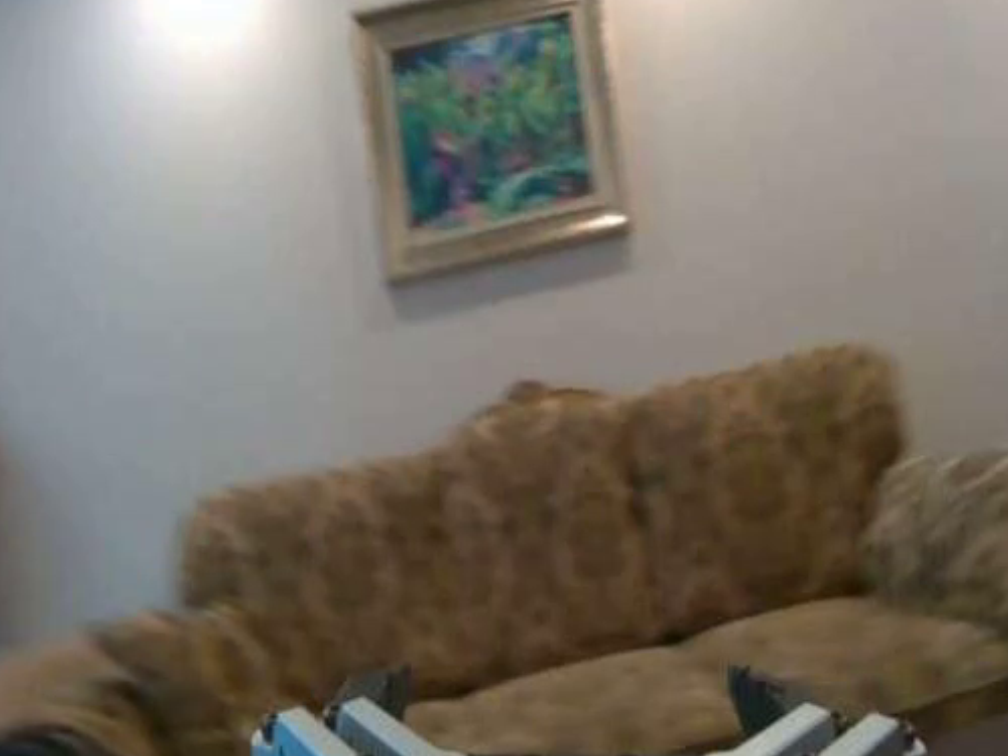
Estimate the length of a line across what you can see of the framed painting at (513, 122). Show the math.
Real span ≈ 76.0 cm
Opposite edges: (372, 141), (612, 109)
Apparent span = √((612 − 372)² + (141 − 109)²) = 242 px
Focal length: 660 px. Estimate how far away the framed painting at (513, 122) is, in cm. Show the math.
Depth = focal length × real span ÷ apparent span = 660 × 76.0 ÷ 242 = 207.3 cm
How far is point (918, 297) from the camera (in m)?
2.099
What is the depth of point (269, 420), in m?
2.047
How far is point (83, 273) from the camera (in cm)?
204.5
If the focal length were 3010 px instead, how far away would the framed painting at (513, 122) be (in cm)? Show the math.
Depth = focal length × real span ÷ apparent span = 3010 × 76.0 ÷ 242 = 945.3 cm
